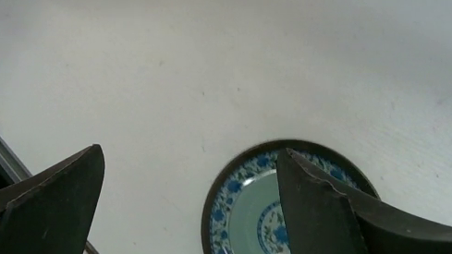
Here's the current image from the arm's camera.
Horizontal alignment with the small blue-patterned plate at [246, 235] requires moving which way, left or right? right
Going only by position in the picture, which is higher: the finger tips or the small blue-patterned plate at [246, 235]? the finger tips
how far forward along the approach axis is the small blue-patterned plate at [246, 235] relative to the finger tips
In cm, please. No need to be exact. 4 cm
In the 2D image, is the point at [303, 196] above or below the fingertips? below
